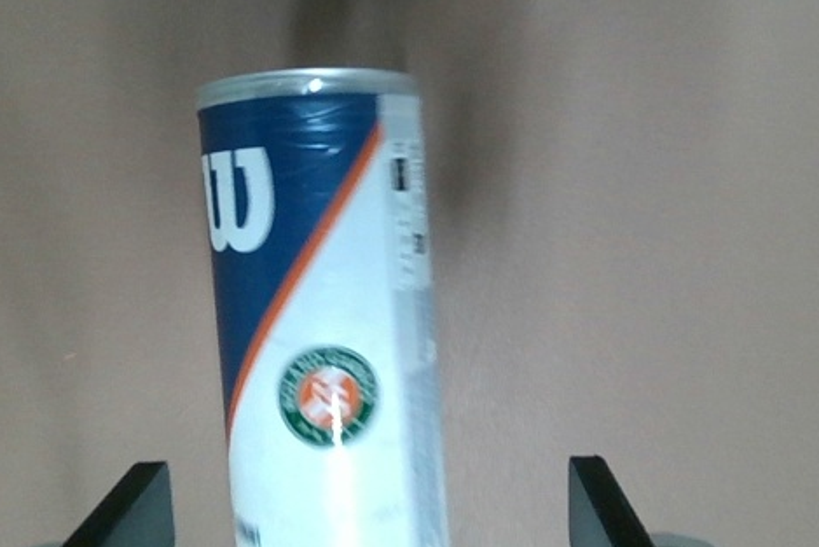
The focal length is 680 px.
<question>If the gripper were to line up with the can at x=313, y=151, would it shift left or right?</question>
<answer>left</answer>
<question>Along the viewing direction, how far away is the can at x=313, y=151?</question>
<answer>0.16 metres</answer>
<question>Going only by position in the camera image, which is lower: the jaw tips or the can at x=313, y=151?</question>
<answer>the jaw tips</answer>
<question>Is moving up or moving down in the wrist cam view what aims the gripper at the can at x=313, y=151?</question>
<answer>up</answer>
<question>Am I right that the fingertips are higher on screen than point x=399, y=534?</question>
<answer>yes</answer>
